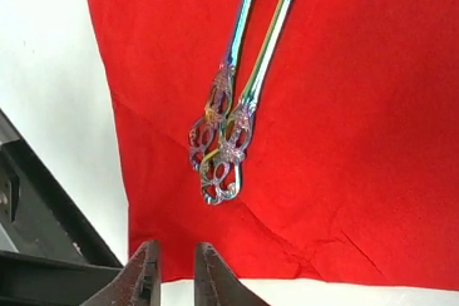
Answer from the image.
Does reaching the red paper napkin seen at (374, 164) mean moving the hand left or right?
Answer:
To bring the tool in line with the red paper napkin, nudge it right.
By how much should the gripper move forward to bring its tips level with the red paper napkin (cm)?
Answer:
Projected onto the approach axis, the distance from the fingertips to the red paper napkin comes to 4.6 cm.
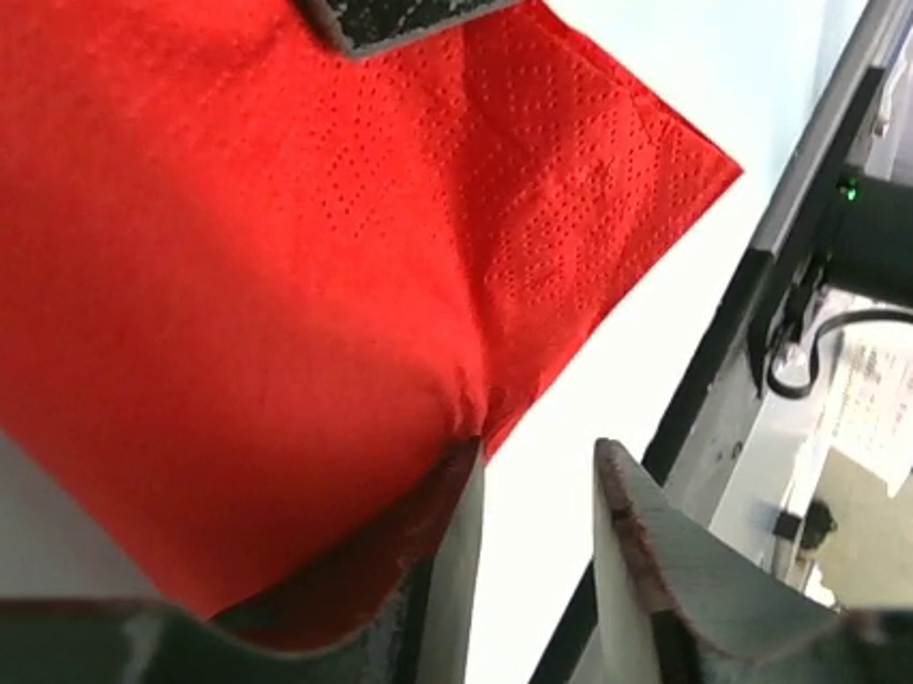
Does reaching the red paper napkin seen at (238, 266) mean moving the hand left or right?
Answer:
To bring the tool in line with the red paper napkin, nudge it left.
